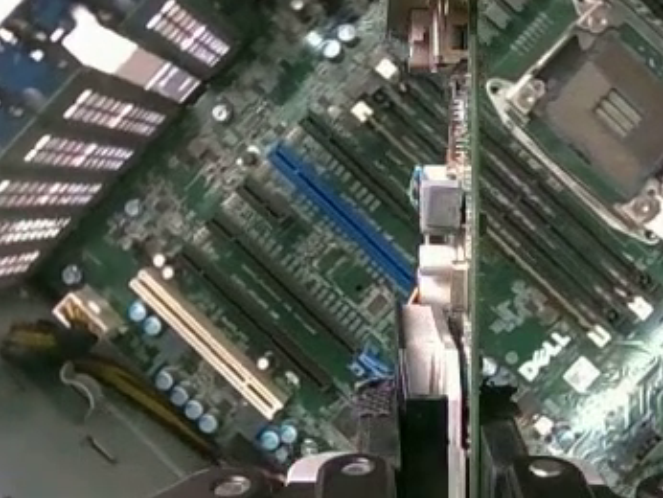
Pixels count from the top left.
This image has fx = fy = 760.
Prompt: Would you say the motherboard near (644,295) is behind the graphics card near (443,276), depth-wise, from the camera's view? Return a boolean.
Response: True

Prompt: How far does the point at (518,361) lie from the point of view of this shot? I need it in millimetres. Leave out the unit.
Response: 335

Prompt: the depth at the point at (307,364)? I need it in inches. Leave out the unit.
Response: 13.4

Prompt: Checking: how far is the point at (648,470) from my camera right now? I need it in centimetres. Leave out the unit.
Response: 33.2

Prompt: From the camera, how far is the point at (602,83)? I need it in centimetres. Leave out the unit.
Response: 32.0

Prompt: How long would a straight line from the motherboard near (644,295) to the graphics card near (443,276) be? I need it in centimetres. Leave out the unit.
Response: 20.7

